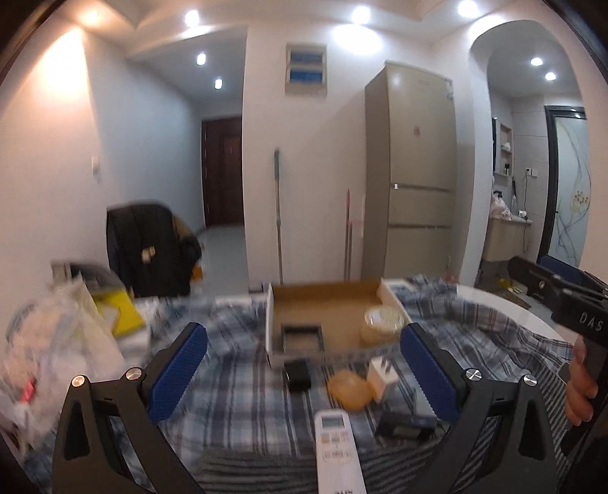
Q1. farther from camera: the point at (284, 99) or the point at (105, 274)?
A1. point at (284, 99)

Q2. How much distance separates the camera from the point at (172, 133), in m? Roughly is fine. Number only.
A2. 2.6

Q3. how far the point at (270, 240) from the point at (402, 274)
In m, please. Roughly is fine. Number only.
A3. 1.0

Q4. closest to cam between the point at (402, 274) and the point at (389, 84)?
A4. point at (389, 84)

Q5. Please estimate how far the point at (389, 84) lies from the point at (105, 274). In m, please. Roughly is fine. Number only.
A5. 1.6

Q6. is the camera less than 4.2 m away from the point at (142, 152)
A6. yes

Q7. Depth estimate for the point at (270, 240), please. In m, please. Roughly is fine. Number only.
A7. 1.8

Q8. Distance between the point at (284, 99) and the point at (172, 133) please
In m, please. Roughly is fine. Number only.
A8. 2.1

